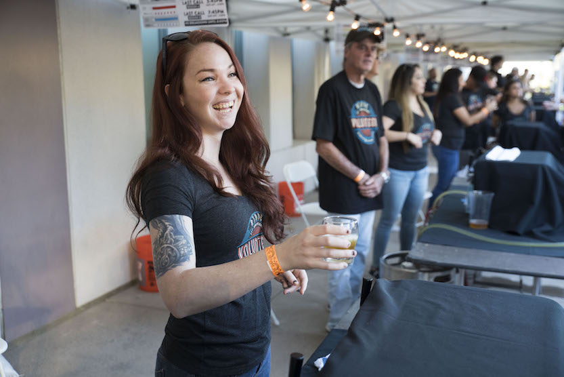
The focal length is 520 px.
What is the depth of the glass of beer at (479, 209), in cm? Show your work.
Edges: (480, 190), (480, 229)
Real size ≈ 21.1 cm
Size in the image = 229 - 190 = 39 px
Depth = focal length · real size / size in the image = 520 · 21.1 / 39 = 281.3 cm
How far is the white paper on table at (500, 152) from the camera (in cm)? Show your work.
Edges: (487, 153), (519, 154)
Real size ≈ 19.0 cm
Size in the image = √((519 - 487)² + (154 - 153)²) = 32 px
Depth = focal length · real size / size in the image = 520 · 19.0 / 32 = 308.8 cm
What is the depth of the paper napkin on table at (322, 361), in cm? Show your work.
Edges: (330, 354), (317, 369)
Real size ≈ 6.0 cm
Size in the image = √((330 - 317)² + (369 - 354)²) = 20 px
Depth = focal length · real size / size in the image = 520 · 6.0 / 20 = 156.0 cm
